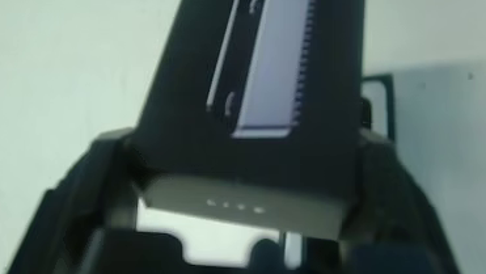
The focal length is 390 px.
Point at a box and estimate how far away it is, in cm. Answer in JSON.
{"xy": [245, 138], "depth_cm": 9.5}
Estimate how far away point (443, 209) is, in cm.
16.5
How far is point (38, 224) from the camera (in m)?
0.073
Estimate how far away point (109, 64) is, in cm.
27.5
